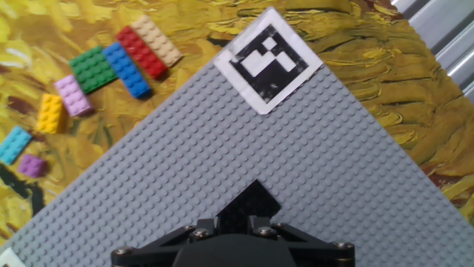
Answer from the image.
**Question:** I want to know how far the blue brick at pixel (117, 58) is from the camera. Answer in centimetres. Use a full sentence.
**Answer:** Looking through the camera, the blue brick at pixel (117, 58) is about 28.2 centimetres away.

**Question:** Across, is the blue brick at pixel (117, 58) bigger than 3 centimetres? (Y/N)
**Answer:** N

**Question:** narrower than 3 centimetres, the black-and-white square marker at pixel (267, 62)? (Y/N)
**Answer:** N

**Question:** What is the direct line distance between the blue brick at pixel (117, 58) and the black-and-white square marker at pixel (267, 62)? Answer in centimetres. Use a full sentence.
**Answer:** Taking depth into account, the blue brick at pixel (117, 58) and the black-and-white square marker at pixel (267, 62) are 12.7 centimetres apart.

